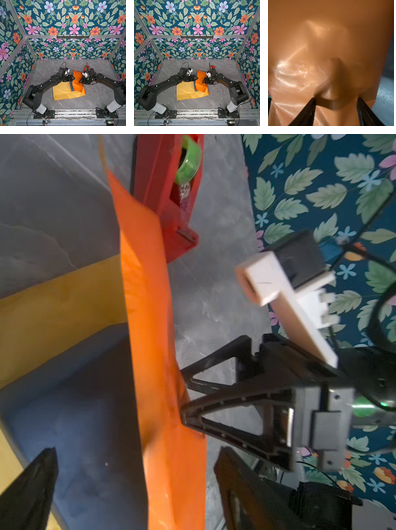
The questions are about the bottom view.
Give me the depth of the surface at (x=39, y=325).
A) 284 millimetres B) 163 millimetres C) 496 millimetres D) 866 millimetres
B
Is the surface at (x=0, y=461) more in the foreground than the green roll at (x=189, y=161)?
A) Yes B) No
A
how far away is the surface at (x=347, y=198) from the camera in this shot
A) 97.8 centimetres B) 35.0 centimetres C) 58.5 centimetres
C
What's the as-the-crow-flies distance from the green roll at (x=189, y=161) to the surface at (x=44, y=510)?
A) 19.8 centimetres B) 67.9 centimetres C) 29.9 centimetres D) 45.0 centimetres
C
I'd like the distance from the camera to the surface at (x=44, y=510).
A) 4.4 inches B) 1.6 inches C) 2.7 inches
C
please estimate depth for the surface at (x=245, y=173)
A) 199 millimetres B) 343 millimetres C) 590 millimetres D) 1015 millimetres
C
